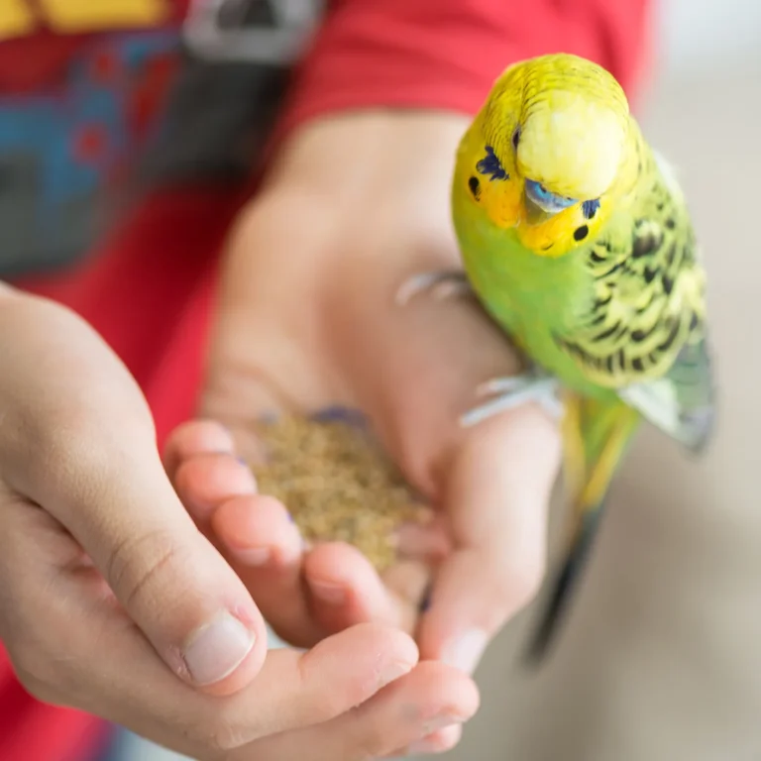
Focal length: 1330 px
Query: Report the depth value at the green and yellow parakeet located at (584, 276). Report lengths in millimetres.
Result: about 277 millimetres
